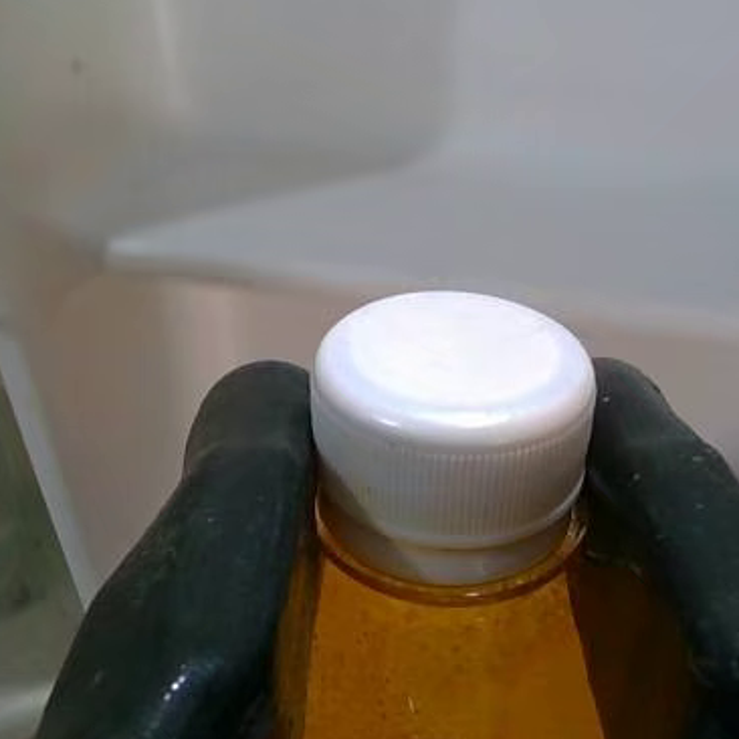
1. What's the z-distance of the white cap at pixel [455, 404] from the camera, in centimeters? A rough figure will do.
7 cm.
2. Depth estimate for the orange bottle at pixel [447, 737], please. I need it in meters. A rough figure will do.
0.09 m.
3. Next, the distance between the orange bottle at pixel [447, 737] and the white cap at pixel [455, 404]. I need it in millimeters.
39 mm.
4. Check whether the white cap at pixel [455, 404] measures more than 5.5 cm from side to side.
No.
